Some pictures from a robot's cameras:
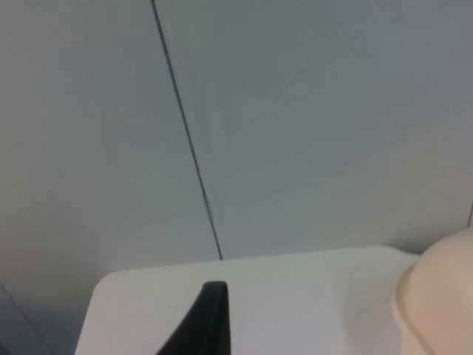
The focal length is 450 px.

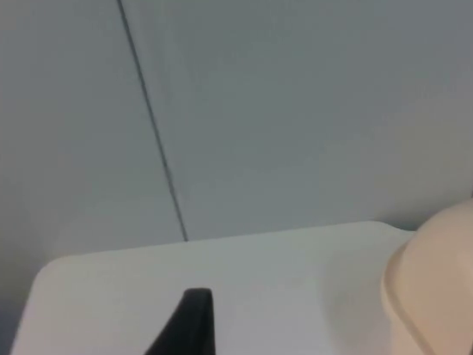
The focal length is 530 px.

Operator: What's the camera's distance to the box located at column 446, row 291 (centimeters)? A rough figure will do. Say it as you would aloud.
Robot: Forty-three centimetres
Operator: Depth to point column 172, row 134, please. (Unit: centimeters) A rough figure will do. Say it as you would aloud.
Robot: Sixty-one centimetres
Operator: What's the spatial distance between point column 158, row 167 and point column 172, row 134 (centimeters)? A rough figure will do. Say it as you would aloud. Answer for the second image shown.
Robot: Six centimetres
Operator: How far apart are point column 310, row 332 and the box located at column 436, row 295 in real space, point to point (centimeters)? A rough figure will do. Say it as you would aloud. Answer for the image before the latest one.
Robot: Twenty-three centimetres
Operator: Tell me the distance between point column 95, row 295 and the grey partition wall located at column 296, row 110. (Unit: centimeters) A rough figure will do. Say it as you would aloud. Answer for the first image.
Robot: Forty-four centimetres
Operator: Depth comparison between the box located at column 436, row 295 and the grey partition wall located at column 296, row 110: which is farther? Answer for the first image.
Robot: The grey partition wall
